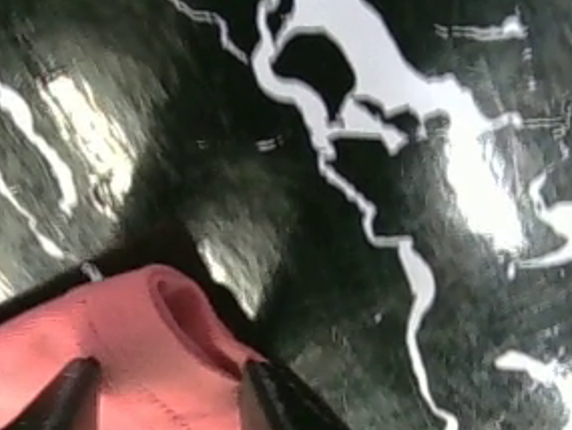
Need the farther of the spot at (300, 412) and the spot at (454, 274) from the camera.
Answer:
Farther: the spot at (454, 274)
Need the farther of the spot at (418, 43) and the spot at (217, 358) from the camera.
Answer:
Farther: the spot at (217, 358)
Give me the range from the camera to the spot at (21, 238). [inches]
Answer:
Estimated at 5.4 in.
